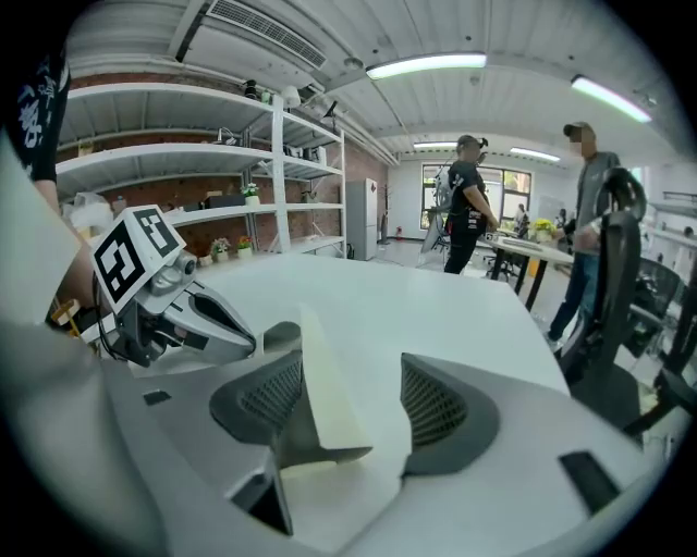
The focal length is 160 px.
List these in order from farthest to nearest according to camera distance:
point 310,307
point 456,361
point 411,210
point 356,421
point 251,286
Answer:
point 411,210, point 251,286, point 310,307, point 456,361, point 356,421

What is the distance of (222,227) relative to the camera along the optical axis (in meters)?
1.383

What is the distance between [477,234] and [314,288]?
1452 millimetres

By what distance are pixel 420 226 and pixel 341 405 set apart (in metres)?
5.690

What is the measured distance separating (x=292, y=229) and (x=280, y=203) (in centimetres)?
99.9

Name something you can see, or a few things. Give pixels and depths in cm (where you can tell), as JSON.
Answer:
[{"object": "black office chair", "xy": [614, 272]}, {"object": "raised lid", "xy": [326, 392], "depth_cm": 14.0}]

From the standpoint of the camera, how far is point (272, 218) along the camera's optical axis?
189.5 cm

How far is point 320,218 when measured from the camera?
2695 millimetres

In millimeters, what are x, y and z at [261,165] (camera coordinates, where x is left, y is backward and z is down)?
(800, -1218, -988)

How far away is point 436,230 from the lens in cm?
139.3

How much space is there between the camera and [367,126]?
2.957 meters

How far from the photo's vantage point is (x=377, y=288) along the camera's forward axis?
0.360m

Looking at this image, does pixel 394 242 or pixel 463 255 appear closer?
pixel 463 255

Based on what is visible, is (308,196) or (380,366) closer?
(380,366)

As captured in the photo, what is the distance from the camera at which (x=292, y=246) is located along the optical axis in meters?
1.678

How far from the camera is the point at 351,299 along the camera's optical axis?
1.044 feet

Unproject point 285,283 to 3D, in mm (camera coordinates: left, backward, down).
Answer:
(163, -397, 21)

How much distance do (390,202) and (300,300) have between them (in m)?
5.633
